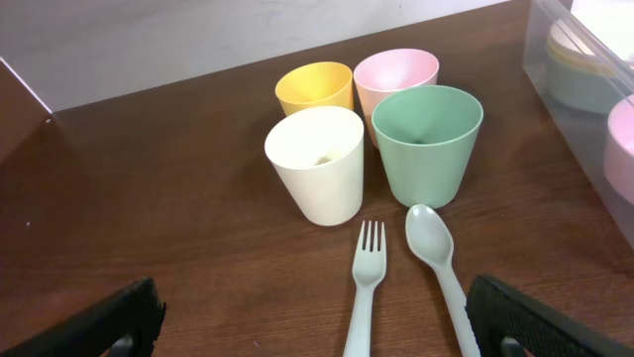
What distance lies between the yellow bowl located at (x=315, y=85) and the tips of the gripper? -> approx. 0.284 metres
What distance lies between the fork and the tips of the gripper? -> approx. 0.166 metres
What distance lies between the container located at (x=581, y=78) and the tips of the gripper? -> approx. 0.279 metres
